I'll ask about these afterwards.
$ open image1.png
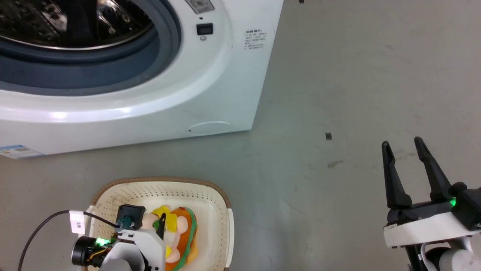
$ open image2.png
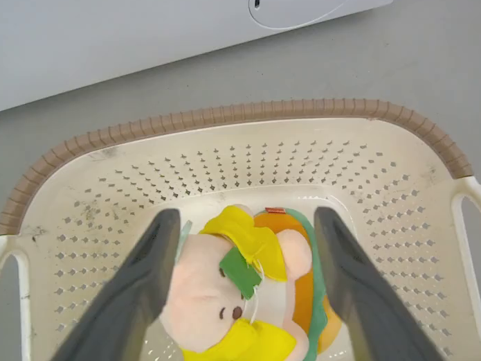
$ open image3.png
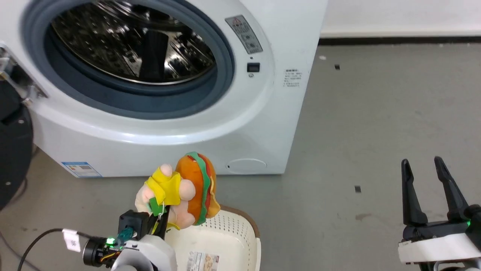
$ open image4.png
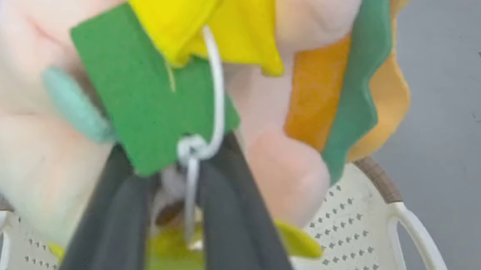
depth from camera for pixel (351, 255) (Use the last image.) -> 38.2 cm
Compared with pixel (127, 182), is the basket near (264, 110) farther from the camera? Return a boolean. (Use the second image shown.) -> false
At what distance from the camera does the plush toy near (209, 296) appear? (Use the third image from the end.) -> 20.3 cm
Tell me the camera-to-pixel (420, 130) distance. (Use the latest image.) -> 53.6 cm
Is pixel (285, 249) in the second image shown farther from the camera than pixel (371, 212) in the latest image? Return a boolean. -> false
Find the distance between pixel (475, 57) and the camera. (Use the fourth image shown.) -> 58.9 cm
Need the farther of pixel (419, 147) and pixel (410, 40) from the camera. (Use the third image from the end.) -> pixel (410, 40)
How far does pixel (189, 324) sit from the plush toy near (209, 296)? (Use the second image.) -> 2.0 cm
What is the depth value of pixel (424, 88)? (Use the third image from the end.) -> 38.6 cm
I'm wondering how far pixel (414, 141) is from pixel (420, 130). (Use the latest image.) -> 1.9 cm
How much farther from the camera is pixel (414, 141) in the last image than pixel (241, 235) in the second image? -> 29.0 cm
